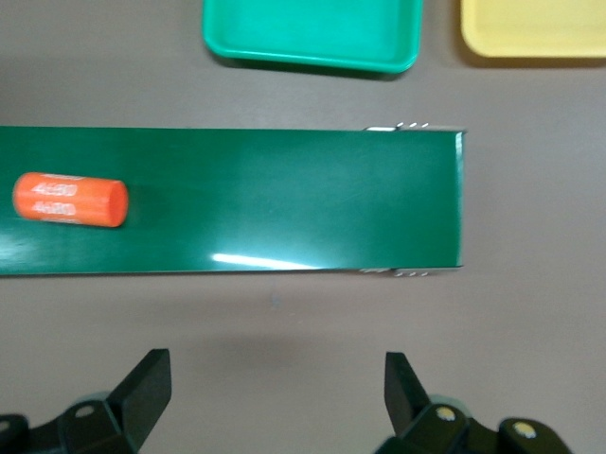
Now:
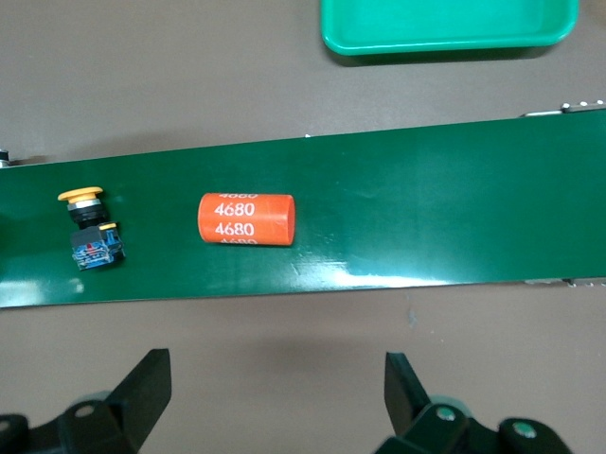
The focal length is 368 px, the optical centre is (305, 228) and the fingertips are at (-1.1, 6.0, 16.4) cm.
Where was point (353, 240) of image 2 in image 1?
[181, 226]
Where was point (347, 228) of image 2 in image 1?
[175, 215]
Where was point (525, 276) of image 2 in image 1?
[349, 264]
